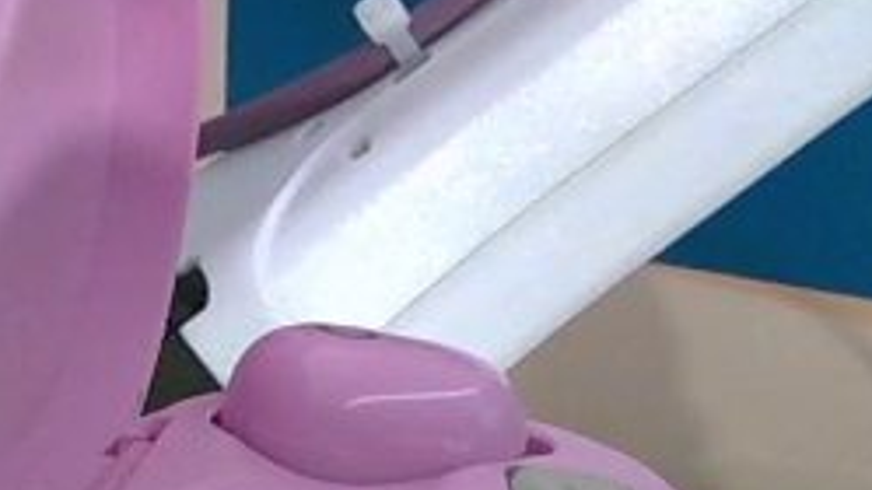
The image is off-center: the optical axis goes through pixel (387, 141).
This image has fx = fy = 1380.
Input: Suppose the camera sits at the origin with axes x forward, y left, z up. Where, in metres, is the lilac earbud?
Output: [0.080, 0.003, -0.015]
